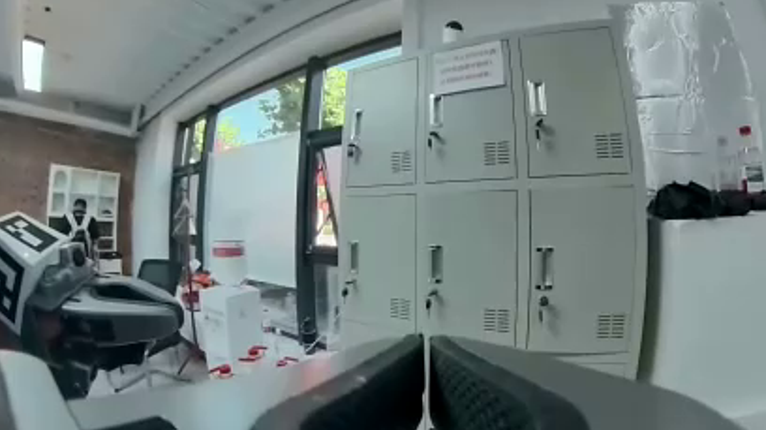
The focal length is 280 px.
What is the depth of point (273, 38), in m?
1.982
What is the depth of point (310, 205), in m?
2.002
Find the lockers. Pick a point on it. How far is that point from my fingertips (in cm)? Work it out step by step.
Where the fingertips would meet: pixel (407, 323), depth ≈ 10.7 cm
Lockers: pixel (489, 207), depth ≈ 77.3 cm
Ahead = object depth - fingertip depth = 77.3 - 10.7 = 66.6 cm
Right of the fingertips ≈ 18.5 cm
Down from the fingertips ≈ -0.5 cm
Distance = sqrt(ahead^2 + right^2 + down^2) = sqrt(66.6^2 + 18.5^2 + (-0.5)^2) = 69.1 cm
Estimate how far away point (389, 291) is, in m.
0.868
